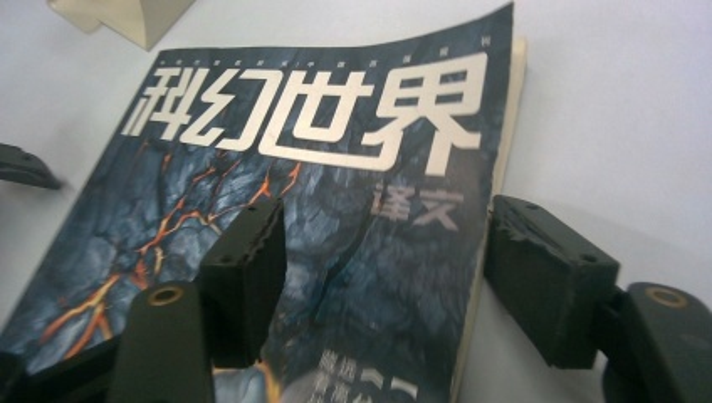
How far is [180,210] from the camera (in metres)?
0.151

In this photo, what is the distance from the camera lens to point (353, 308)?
4.29 inches

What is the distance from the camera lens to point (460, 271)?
0.095 meters

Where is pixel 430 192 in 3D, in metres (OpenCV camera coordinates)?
(0.024, -0.003, 0.114)

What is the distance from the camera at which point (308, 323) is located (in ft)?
0.364

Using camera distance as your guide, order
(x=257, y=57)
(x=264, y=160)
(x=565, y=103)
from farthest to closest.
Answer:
(x=257, y=57), (x=264, y=160), (x=565, y=103)

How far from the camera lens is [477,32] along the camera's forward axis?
13.1cm

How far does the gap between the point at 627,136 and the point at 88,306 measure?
0.667 feet

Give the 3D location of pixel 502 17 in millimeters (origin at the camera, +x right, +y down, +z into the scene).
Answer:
(52, -65, 128)

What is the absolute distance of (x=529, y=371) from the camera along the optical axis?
3.65 inches

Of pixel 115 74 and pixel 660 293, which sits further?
pixel 115 74

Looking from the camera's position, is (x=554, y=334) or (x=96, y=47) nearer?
(x=554, y=334)

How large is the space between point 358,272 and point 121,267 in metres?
0.105

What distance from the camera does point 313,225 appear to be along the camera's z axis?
12.2cm

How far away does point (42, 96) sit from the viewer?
9.54 inches

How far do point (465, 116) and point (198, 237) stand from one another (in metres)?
0.107

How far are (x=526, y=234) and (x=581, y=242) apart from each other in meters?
0.010

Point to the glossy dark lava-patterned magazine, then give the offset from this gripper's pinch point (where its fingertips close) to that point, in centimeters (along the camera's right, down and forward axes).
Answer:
(319, 227), offset (-2.1, 0.2, 1.0)
